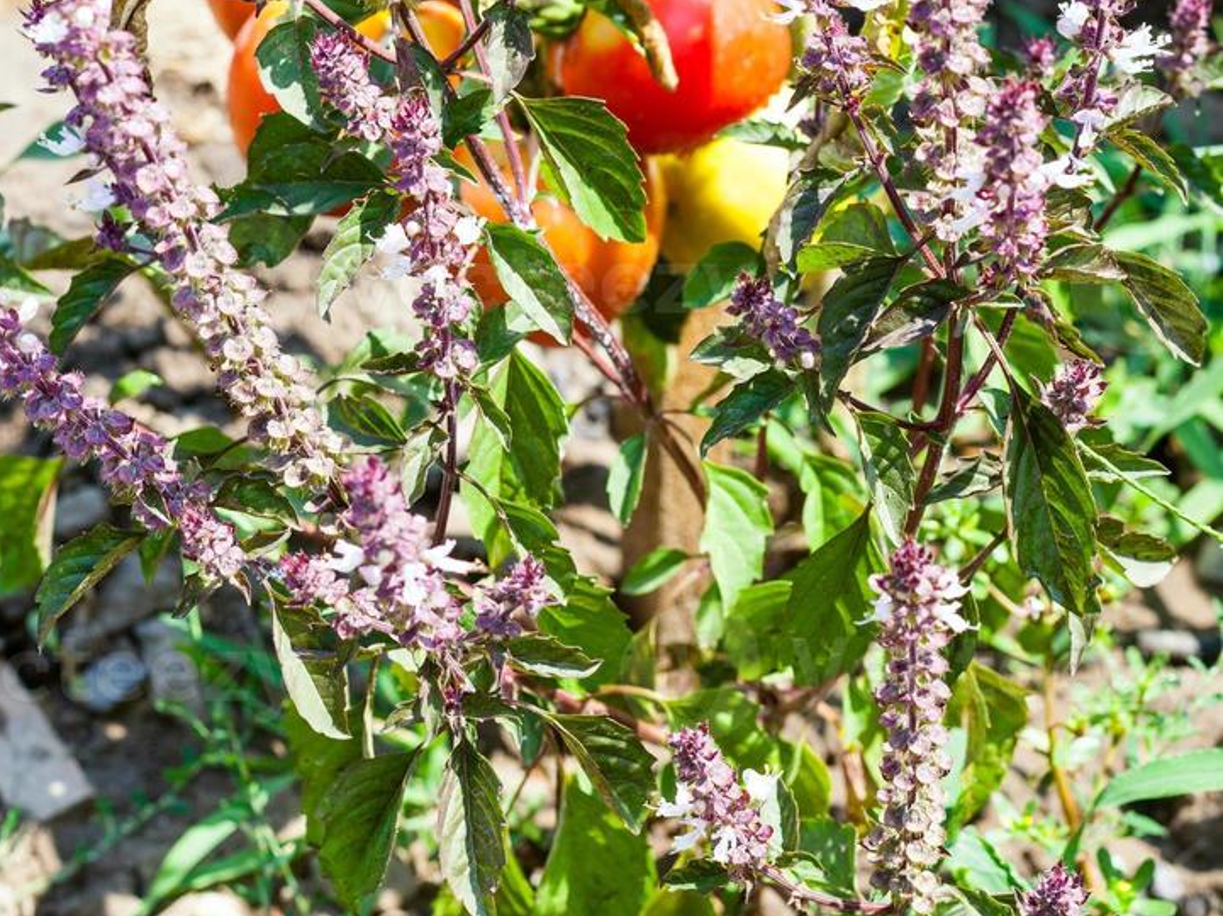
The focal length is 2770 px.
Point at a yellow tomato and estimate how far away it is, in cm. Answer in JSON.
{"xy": [721, 197], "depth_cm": 81.4}
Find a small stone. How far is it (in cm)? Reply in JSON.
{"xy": [16, 743], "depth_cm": 95.8}
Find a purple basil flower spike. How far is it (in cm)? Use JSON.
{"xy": [165, 199], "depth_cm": 62.4}
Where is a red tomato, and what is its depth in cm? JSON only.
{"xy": [698, 41], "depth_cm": 77.3}
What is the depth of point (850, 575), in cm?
70.4
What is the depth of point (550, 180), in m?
0.72
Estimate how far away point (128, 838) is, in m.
0.94
